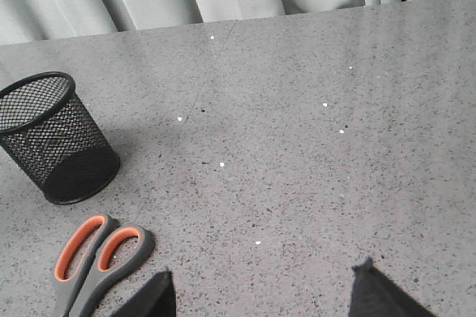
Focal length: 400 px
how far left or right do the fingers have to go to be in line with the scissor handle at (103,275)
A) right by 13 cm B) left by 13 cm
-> B
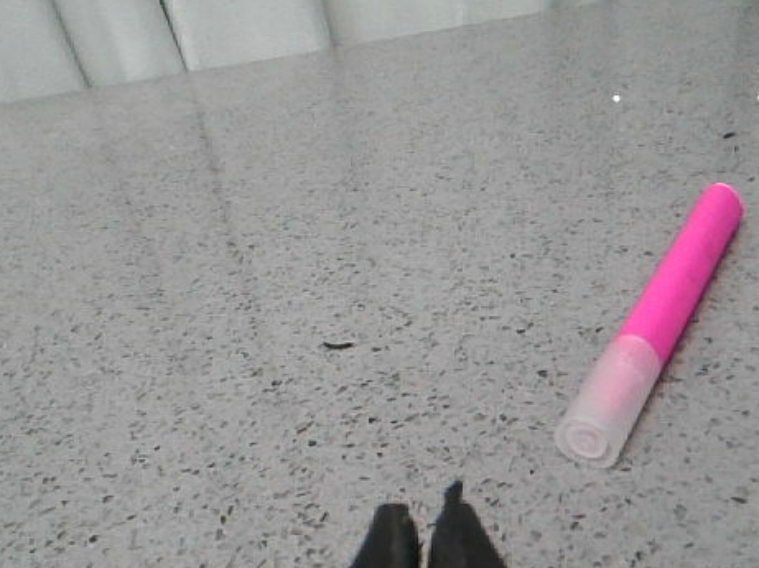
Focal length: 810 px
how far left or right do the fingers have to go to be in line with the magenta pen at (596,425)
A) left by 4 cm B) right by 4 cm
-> B
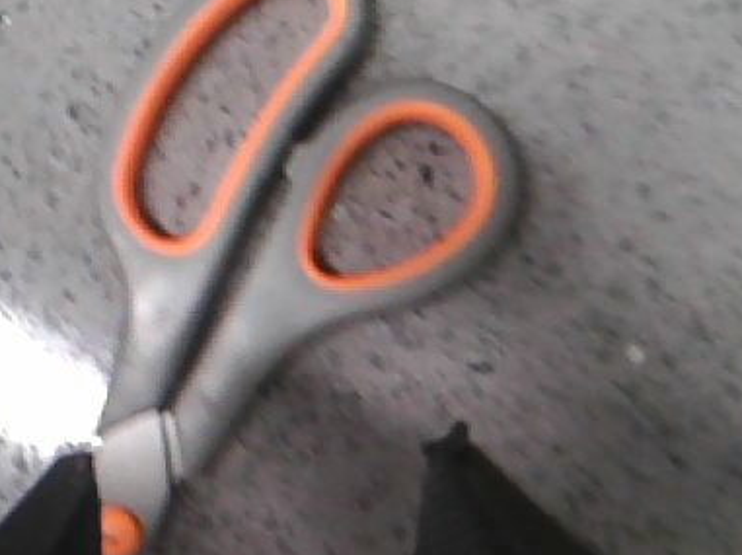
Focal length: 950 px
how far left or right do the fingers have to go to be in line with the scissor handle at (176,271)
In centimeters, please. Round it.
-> left by 2 cm
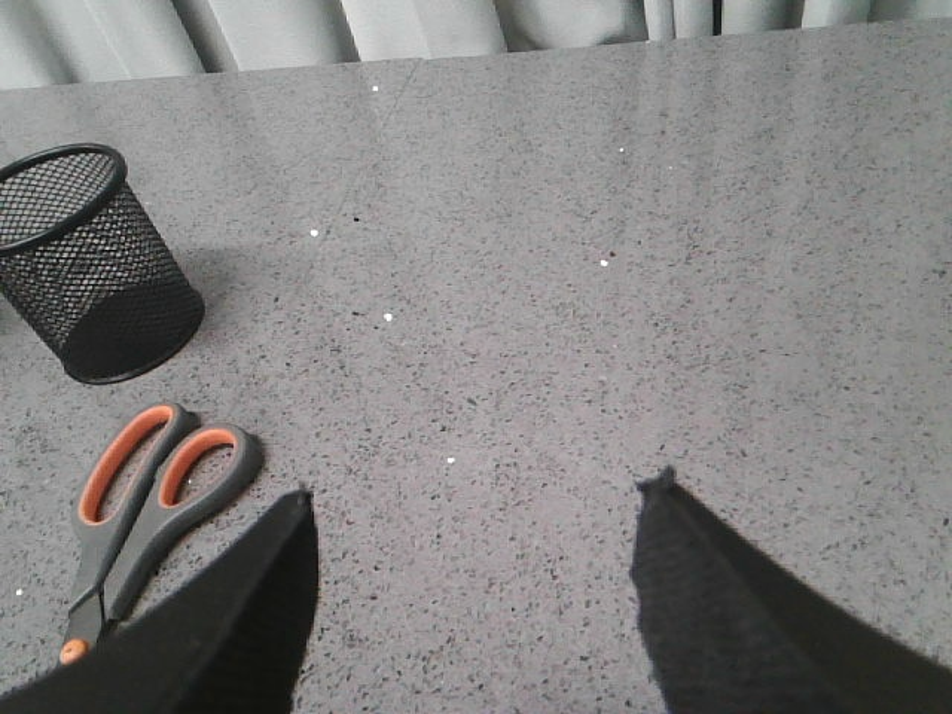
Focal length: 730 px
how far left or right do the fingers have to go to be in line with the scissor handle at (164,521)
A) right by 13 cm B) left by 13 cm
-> B
